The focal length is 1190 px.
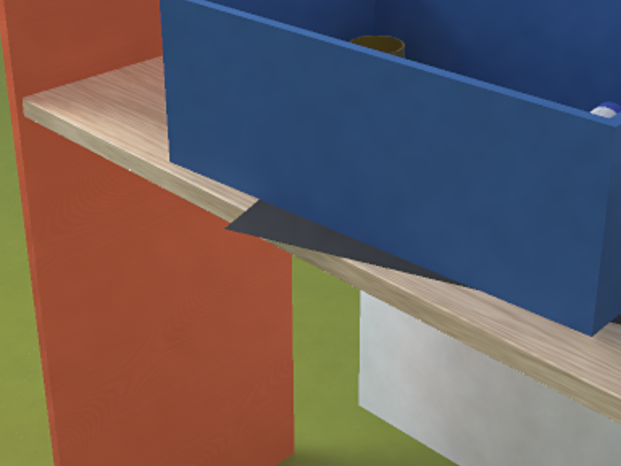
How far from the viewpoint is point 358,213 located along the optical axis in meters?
1.301

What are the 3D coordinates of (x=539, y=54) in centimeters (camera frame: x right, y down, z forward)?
(29.6, -23.1, 152.8)

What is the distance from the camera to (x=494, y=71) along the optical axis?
5.209 feet

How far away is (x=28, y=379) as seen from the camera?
2670 millimetres

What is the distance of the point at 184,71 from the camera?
1.415 metres

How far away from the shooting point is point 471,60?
63.24 inches

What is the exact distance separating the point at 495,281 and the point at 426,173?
0.130m

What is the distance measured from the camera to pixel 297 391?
2.622 metres

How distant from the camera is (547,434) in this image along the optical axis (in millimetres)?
2184

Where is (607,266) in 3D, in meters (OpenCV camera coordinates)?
(0.280, 0.032, 1.121)

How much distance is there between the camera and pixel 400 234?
1269 millimetres

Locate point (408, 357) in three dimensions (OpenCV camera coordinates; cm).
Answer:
(19.7, 24.8, 239.9)

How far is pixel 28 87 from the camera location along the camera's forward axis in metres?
1.691
